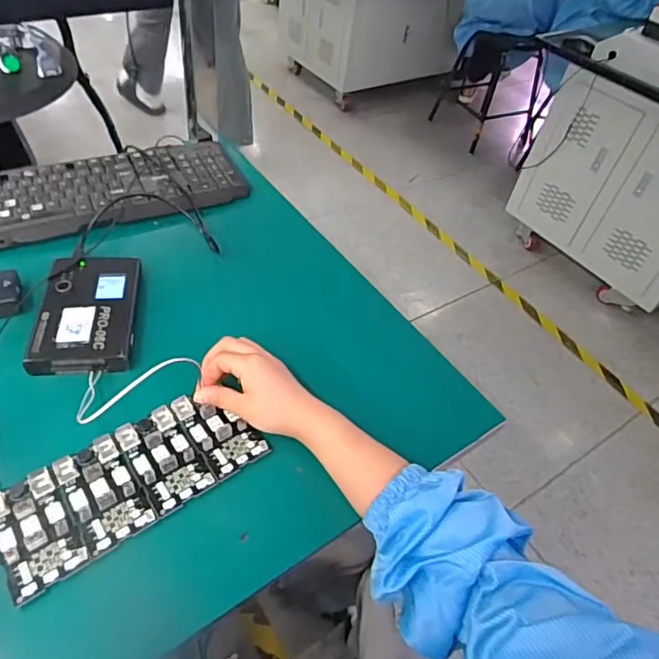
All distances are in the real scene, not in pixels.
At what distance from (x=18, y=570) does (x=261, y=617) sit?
74.6 centimetres

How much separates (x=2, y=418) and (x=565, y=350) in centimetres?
155.4

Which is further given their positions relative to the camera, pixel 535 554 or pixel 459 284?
pixel 459 284

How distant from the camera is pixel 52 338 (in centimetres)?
53.5

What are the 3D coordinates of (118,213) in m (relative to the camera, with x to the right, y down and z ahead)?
(-0.278, -0.153, 0.679)

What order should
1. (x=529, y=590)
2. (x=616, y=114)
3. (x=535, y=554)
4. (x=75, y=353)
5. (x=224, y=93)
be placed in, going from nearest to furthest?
(x=529, y=590)
(x=75, y=353)
(x=535, y=554)
(x=616, y=114)
(x=224, y=93)

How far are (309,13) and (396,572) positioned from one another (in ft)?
8.46

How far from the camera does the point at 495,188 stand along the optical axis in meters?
2.00

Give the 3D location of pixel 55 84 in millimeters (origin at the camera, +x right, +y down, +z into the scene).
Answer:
(-312, -280, 577)

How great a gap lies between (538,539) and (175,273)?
1113mm

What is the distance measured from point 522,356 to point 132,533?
54.79 inches

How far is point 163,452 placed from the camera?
490mm

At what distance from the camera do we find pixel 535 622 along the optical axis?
35.1cm

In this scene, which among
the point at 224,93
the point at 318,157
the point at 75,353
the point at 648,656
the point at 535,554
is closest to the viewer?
the point at 648,656

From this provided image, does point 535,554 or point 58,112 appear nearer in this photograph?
point 535,554

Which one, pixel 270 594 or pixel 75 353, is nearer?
pixel 75 353

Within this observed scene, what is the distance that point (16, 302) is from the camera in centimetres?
57.2

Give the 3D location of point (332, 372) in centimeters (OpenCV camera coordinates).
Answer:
(0.3, 4.7, 59.4)

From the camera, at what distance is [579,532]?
132.4 cm

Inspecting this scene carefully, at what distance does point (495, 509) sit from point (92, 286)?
1.535 ft

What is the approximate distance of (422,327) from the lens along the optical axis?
5.569ft

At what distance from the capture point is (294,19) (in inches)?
97.17

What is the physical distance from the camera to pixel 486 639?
0.37 meters
